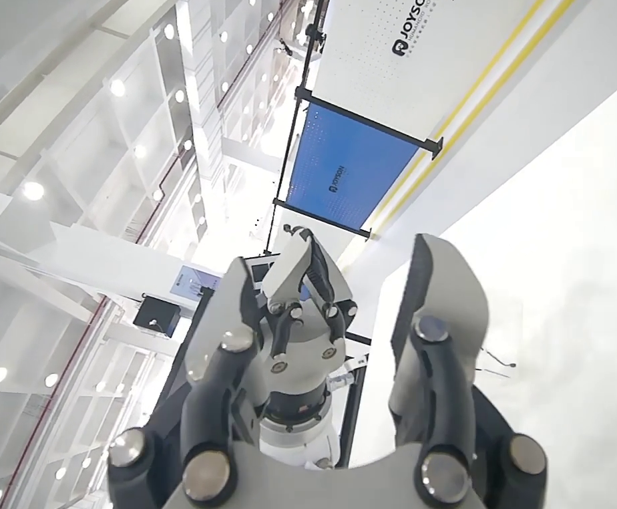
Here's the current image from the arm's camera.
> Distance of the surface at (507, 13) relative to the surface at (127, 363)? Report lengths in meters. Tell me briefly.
About 6.78 meters apart.
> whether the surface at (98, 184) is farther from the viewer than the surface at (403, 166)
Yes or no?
Yes.
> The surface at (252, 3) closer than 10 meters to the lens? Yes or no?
Yes.
